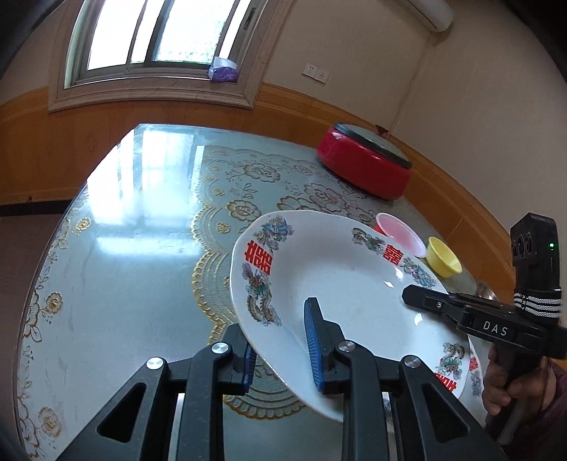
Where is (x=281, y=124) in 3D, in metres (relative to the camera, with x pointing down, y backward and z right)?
(-0.779, -1.224, -0.002)

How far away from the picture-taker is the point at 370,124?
1374 millimetres

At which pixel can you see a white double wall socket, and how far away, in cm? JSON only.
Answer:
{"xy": [315, 72], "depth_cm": 101.2}

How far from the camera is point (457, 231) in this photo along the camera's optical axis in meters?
1.045

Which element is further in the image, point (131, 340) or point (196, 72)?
point (196, 72)

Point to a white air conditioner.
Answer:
(429, 14)

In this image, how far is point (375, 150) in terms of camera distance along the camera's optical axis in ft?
1.742

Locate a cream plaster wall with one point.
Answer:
(354, 60)

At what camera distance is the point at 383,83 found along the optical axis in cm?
112.5

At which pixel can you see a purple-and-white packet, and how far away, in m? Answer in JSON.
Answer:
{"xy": [223, 71], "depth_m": 0.879}

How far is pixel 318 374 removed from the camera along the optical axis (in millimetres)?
70

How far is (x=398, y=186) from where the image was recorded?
59.8 centimetres

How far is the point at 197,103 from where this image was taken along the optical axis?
0.971m

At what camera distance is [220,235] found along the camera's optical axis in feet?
0.919

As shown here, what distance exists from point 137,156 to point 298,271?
17.30 inches

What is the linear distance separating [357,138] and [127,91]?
124.4 centimetres

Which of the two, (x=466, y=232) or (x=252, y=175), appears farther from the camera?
(x=466, y=232)

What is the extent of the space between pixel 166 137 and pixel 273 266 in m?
0.544

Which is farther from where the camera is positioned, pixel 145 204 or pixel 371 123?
pixel 371 123

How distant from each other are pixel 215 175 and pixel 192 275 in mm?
239

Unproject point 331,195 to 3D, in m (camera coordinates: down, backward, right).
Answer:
(-0.123, -0.495, 0.115)
